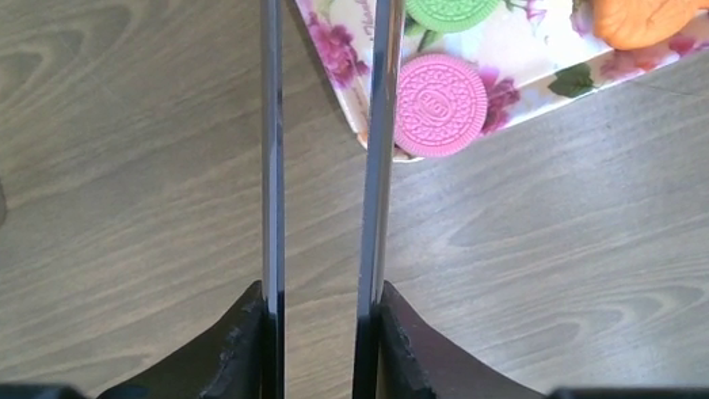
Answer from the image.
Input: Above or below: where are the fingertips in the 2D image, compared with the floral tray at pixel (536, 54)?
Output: The fingertips appear below the floral tray at pixel (536, 54) in the 2D image.
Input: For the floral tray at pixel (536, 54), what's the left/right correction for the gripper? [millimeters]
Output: 94 millimetres right, approximately.
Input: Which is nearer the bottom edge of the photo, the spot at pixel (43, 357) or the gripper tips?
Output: The spot at pixel (43, 357) is closer to the bottom edge than the gripper tips.
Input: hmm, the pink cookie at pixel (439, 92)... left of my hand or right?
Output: Right, as far as I can tell.
